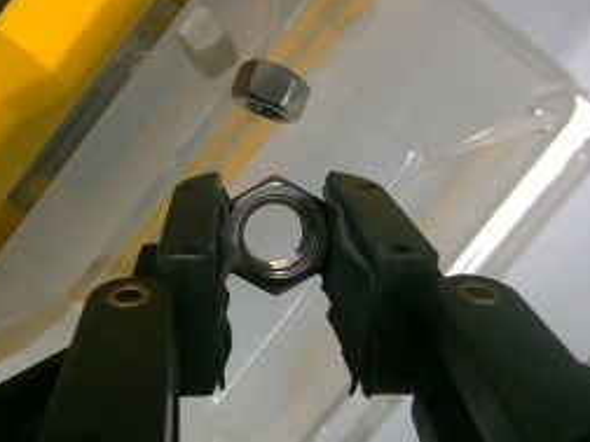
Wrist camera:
In this picture, how far from the camera is the spot at pixel (254,167)? (in m) Answer: Roughly 0.392m.
Guess how far the spot at pixel (324,412) is from the lens. (in m) Answer: Somewhere near 0.393m.
How far from the camera would you say the spot at pixel (415,365) is? (in m) Answer: I'd say 0.088m.
Estimate the distance from the camera to the spot at pixel (588,33). (in m) Answer: Its depth is about 0.411m.
Find the depth of the spot at pixel (513,258). (in m) Answer: It's roughly 0.405m from the lens.
Quick one: depth of the spot at pixel (230,174)? (in m) Answer: Roughly 0.375m from the viewpoint.
The spot at pixel (506,202) — depth? (in m) Answer: Approximately 0.405m.
What distance separates the spot at pixel (506,202) from the spot at pixel (415,365)? (in m) Answer: Somewhere around 0.348m.
